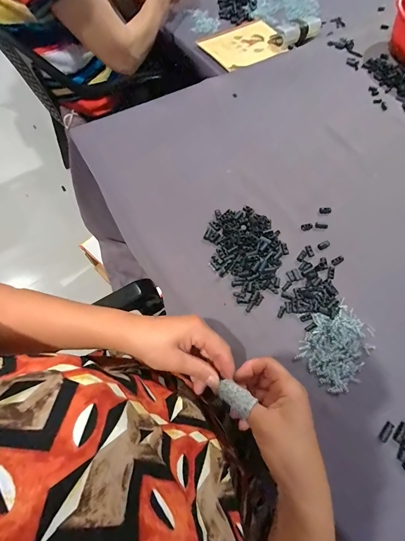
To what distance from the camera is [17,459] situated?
0.166 m

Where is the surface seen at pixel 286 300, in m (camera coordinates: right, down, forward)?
(0.122, 0.044, 0.402)

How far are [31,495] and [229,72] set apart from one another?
0.761 metres

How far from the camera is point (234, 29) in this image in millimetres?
733

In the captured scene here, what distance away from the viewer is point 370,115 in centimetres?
58.7

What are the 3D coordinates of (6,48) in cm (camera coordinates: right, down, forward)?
(-40.9, -46.2, 57.8)

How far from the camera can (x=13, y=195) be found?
1129mm

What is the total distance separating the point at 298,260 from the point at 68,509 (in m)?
0.387

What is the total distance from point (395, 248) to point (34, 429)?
629 mm

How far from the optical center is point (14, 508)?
15.3 cm

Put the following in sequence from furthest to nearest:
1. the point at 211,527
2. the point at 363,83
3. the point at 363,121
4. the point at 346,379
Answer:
the point at 363,83 > the point at 363,121 > the point at 346,379 > the point at 211,527

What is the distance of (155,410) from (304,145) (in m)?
0.521

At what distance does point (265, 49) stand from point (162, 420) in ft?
2.760

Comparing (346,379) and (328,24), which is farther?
(328,24)

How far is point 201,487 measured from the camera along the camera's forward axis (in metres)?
0.244

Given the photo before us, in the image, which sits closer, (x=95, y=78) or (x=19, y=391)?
(x=19, y=391)

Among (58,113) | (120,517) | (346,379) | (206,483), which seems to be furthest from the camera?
(58,113)

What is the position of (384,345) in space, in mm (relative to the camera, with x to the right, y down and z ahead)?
(328, 136, 501)

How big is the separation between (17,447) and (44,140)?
5.471 ft

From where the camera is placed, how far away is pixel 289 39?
0.696 m

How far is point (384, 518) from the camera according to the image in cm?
31.8

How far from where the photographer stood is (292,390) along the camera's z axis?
0.285m

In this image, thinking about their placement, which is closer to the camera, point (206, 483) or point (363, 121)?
point (206, 483)
